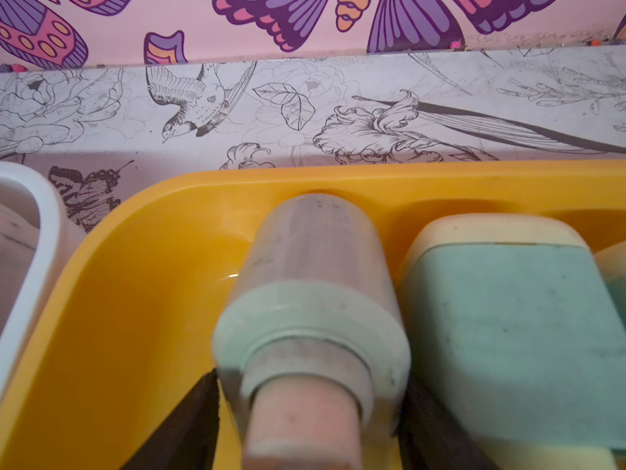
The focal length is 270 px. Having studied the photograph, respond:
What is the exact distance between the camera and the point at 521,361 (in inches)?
2.93

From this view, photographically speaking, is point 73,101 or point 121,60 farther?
point 121,60

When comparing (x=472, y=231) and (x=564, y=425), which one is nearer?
(x=564, y=425)

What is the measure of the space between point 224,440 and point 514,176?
0.173 metres

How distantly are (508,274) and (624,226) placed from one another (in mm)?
108

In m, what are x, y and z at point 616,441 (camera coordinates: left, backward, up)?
(-0.072, -0.067, -0.045)

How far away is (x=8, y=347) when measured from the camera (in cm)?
8.9

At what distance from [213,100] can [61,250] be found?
18.4 centimetres

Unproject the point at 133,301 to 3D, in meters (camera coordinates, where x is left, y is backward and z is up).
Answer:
(0.083, -0.125, -0.028)

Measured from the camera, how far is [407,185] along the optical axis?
11.8 centimetres

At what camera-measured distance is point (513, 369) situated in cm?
7.4

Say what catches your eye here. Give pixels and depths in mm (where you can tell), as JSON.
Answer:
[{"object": "yellow tray", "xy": [113, 289], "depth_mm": 114}, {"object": "mint-collared sharpener", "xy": [312, 289]}]

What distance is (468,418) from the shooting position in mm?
72

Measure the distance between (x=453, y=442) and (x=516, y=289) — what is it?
0.044m

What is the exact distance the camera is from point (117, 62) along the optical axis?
0.985 ft

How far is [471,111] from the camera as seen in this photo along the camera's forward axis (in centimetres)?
22.9

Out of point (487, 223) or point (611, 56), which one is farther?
point (611, 56)

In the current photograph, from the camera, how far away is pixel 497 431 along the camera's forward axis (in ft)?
0.227
